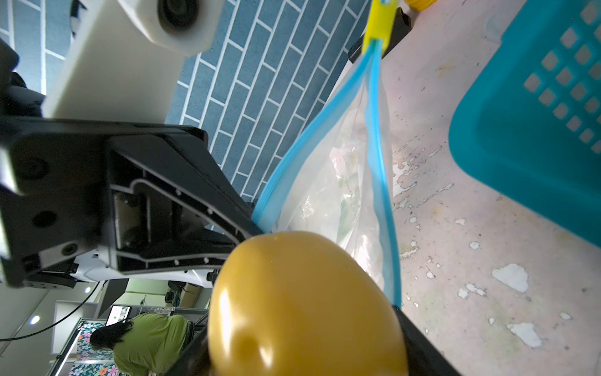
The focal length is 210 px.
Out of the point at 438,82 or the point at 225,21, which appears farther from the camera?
the point at 225,21

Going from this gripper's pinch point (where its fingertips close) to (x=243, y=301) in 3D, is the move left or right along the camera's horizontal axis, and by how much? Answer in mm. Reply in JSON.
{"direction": "left", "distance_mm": 18}

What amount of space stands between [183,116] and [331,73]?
38.9 centimetres

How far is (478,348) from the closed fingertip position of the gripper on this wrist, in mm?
170

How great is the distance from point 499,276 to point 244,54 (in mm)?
569

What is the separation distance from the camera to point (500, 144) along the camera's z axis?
0.114 meters

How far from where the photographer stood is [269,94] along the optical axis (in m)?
0.548

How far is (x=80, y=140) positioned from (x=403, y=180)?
0.287 m

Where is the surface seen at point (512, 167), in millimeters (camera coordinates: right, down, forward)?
(93, -12, 95)

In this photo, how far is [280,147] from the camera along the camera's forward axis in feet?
2.068

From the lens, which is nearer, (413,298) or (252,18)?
(413,298)

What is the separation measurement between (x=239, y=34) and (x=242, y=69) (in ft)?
0.207

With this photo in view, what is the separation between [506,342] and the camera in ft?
0.513

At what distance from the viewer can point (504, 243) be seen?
17.3 cm

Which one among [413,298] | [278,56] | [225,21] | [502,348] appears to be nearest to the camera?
[502,348]

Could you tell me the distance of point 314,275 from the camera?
6.8 cm

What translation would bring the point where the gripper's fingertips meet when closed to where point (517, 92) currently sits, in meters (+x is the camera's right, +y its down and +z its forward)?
(0.115, -0.104, 0.020)

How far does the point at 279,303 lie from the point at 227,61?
55.8cm

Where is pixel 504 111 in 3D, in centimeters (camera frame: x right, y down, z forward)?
(10.9, -4.4, 11.7)

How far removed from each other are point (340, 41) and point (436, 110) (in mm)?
379

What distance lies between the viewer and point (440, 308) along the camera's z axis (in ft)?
0.653

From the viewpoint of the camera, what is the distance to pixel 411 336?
7.4cm

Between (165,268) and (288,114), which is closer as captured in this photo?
(165,268)

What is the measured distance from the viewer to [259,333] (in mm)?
60

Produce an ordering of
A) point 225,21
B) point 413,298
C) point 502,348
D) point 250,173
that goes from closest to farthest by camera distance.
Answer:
point 502,348 < point 413,298 < point 225,21 < point 250,173

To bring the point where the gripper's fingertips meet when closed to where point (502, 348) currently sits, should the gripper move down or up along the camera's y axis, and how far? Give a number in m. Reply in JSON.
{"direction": "down", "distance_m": 0.055}

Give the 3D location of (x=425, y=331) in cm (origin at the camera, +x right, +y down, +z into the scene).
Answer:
(11.5, 12.1, 20.4)
